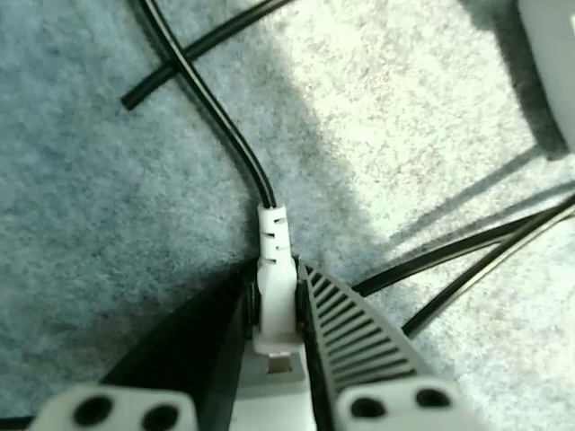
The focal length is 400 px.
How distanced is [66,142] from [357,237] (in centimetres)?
8.6

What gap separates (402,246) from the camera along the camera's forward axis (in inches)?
5.02

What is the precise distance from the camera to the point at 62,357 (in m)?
0.133

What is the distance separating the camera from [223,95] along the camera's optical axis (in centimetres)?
10.8

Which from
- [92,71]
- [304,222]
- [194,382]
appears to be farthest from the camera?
[304,222]

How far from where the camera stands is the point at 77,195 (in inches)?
4.50

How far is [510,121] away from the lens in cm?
11.9

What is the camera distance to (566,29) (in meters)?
0.098

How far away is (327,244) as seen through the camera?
0.126m

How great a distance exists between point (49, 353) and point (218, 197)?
0.076 metres

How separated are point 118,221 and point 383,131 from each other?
8.1 cm

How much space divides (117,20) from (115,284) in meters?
0.075

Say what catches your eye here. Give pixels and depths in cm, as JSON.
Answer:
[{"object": "carpet", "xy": [82, 206], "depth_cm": 11.6}, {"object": "plug", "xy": [277, 297], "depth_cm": 11.9}]

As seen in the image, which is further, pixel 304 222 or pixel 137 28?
pixel 304 222

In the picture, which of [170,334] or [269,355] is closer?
[170,334]

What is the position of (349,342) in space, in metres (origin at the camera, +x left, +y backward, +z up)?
(-0.014, -0.092, -0.028)

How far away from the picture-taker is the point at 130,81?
105mm

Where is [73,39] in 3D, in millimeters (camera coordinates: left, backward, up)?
(53, -100, 44)
